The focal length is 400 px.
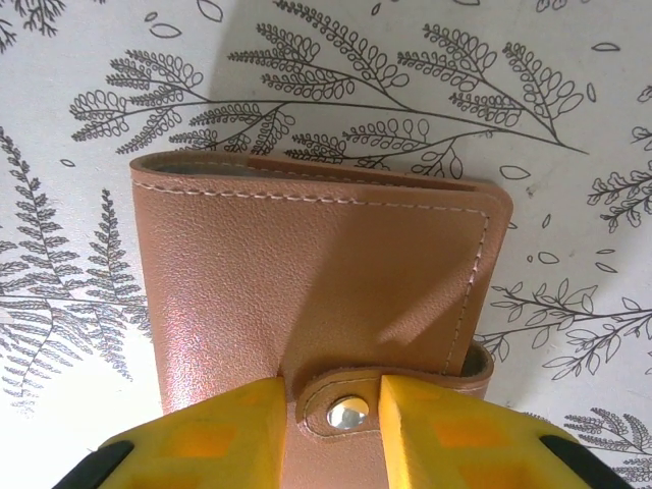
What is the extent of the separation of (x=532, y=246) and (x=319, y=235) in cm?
5.3

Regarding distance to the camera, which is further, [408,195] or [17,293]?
[17,293]

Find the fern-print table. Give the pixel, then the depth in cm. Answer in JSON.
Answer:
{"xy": [572, 204], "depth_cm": 8.8}

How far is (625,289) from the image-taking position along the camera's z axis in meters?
0.096

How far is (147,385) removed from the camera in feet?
0.402

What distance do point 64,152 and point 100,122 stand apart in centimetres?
1.2

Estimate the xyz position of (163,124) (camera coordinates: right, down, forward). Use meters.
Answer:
(-0.036, -0.026, 0.087)

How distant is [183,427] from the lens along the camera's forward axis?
0.069 m

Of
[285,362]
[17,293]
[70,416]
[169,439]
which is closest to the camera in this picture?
[169,439]

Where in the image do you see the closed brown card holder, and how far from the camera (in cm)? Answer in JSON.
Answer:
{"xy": [306, 256], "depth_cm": 7.7}

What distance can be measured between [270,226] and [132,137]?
0.137 ft

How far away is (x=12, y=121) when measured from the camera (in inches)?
3.52

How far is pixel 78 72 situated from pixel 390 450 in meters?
0.104

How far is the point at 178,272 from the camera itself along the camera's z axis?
0.079m

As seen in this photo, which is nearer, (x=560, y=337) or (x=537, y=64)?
(x=537, y=64)

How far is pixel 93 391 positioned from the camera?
12.6 cm

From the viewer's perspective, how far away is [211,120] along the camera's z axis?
0.086m

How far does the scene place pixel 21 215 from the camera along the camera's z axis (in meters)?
0.100

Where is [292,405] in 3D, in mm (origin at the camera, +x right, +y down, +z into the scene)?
(-8, 38, 93)
